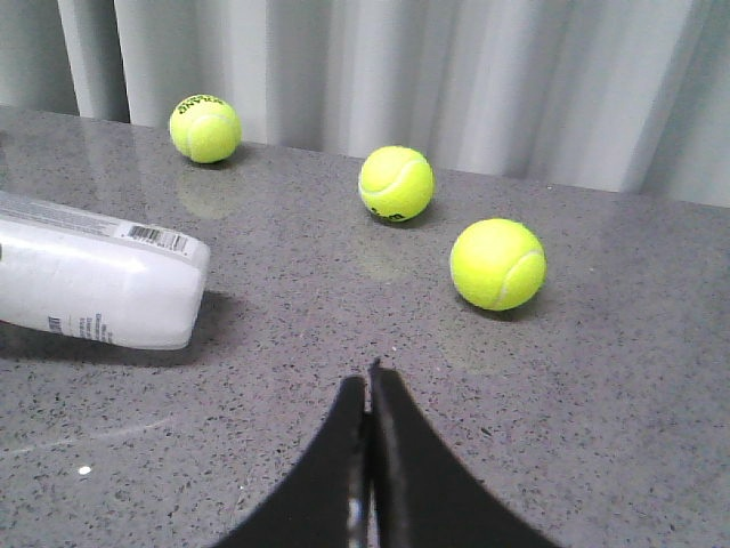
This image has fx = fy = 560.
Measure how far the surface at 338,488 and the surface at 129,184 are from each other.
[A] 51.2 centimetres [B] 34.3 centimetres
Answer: [A]
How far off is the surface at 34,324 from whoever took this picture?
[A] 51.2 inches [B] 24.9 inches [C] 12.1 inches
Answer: [C]
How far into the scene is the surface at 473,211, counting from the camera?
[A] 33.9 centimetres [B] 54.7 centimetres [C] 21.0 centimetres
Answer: [B]
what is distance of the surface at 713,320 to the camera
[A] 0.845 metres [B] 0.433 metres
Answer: [B]
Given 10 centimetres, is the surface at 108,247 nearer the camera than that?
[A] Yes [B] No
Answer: [B]
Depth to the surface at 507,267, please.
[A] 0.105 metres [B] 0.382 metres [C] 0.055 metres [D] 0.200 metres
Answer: [B]
